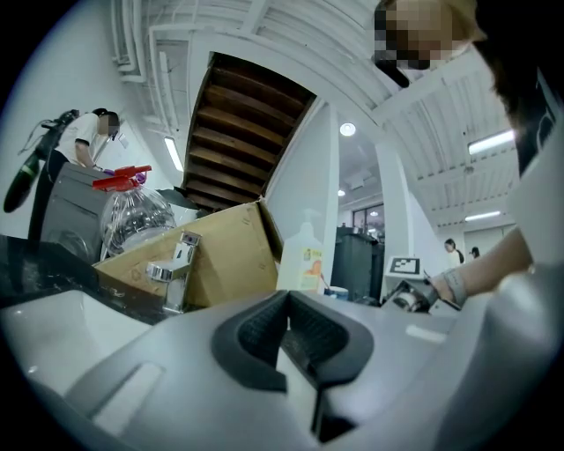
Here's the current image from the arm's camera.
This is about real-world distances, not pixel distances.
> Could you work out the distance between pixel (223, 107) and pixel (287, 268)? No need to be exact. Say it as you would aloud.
one hundred ninety-eight centimetres
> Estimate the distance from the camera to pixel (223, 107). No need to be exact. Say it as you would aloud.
one hundred twenty-five centimetres
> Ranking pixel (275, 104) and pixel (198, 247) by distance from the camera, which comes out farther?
pixel (275, 104)
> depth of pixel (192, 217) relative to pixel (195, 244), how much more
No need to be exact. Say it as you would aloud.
eighty-nine centimetres
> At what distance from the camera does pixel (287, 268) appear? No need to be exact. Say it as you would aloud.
thirty-one centimetres
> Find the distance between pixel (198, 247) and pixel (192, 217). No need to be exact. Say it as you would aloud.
one hundred ten centimetres
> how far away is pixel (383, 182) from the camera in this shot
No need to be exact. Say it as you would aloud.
one hundred thirty-three centimetres
